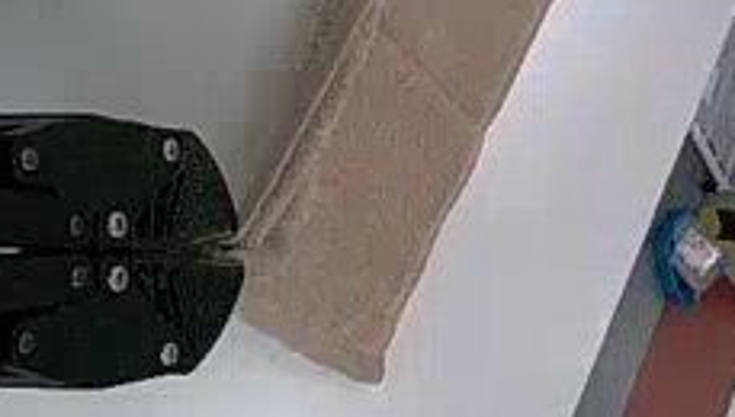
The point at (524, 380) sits 54.8 cm from the camera.
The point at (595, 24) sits 58.0 cm from the camera.
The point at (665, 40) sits 65.6 cm from the camera.
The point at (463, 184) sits 48.0 cm from the camera.
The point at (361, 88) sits 41.5 cm from the camera.
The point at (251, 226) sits 37.3 cm from the camera.
